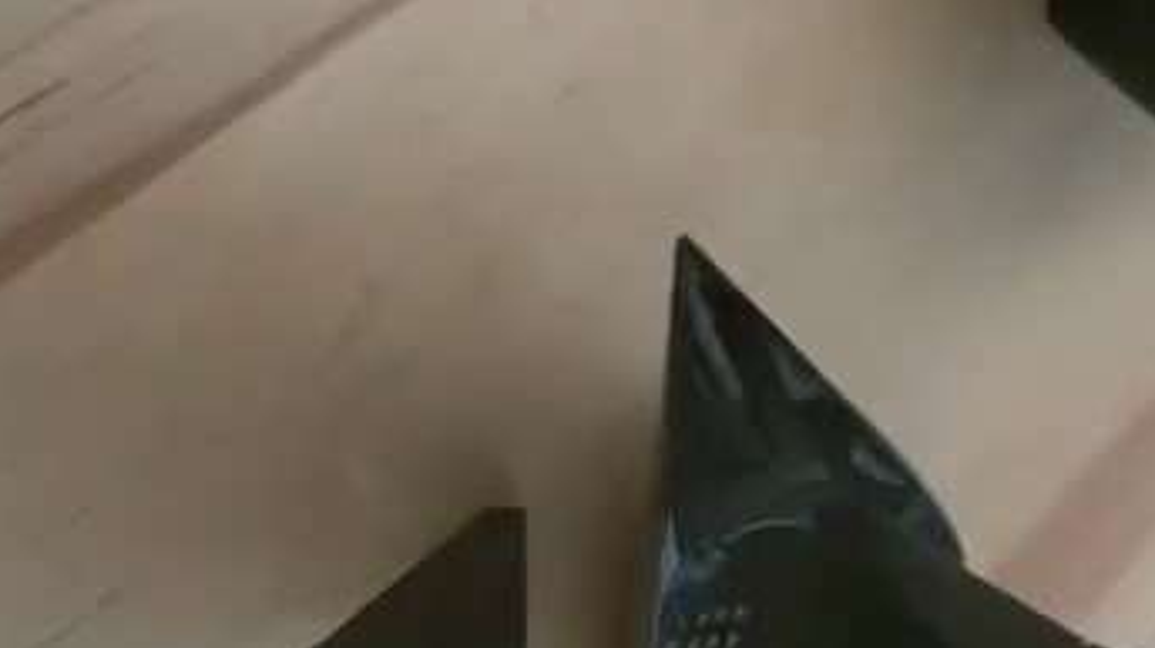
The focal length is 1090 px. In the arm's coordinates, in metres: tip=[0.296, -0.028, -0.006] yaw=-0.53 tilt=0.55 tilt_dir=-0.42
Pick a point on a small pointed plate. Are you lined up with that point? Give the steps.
Small pointed plate: pixel (757, 562)
Spot straight below the gripper: (678, 551)
Gap right in the image ≈ 0.002 m
Gap up in the image ≈ 0.003 m
Image right, in the arm's axes = (cos(yaw), sin(yaw)) = (cos(-0.53), sin(-0.53)) = (0.863, -0.506)
Image up, in the arm's axes = (-sin(yaw), cos(yaw)) = (0.506, 0.863)
Move = gap right × image right + gap up × image up = 0.002 × (0.863, -0.506) + 0.003 × (0.506, 0.863) = (0.003, 0.002) m
Target = tip + move = (0.296, -0.028) + (0.003, 0.002) = (0.299, -0.026) m
Length of the move = √(0.003² + 0.002²) = 0.004 m
Lined up (within 0.02 m)? 0.004 < 0.02, so yes
